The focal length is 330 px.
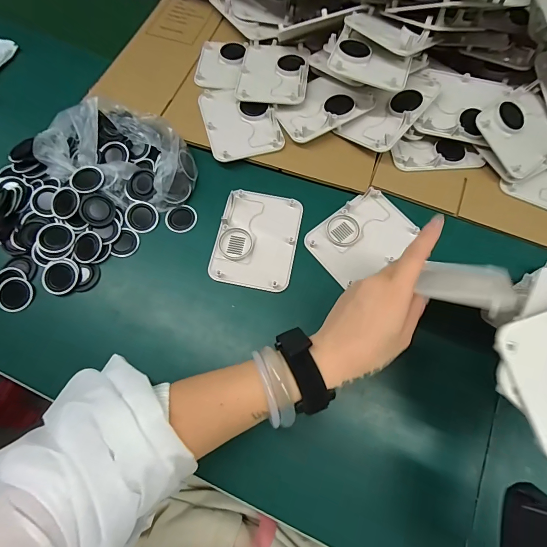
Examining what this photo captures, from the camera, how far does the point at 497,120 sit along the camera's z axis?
416mm

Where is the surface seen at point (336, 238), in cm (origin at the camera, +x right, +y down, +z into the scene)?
(7.8, -4.3, 41.3)

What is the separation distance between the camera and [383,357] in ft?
0.874

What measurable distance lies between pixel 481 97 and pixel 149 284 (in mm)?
490

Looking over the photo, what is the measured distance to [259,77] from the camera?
47.9cm

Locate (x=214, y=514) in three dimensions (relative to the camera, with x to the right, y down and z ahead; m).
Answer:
(-0.072, 0.297, 0.410)

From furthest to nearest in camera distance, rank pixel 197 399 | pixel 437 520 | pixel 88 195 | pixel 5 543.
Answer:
pixel 88 195
pixel 437 520
pixel 197 399
pixel 5 543

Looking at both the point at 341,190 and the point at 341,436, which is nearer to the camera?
the point at 341,436

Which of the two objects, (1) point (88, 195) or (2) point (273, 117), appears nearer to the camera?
(1) point (88, 195)

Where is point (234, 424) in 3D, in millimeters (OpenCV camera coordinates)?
(-30, 118, 260)

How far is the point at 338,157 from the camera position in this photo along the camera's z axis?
450 millimetres

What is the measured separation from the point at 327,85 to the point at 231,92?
0.454 feet

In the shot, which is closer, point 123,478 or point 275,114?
point 123,478

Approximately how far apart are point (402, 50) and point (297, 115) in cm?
14.6

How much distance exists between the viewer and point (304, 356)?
26.8cm

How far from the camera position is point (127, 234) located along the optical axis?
41.8 cm

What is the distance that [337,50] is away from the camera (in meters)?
0.415

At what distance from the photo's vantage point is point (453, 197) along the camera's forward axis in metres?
0.428

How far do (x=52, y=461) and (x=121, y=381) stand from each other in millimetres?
61

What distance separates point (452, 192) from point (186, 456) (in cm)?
42.4

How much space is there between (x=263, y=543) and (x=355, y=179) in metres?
0.455

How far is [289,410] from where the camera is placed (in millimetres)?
261

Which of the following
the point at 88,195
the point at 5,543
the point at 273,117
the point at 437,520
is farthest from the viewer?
the point at 273,117
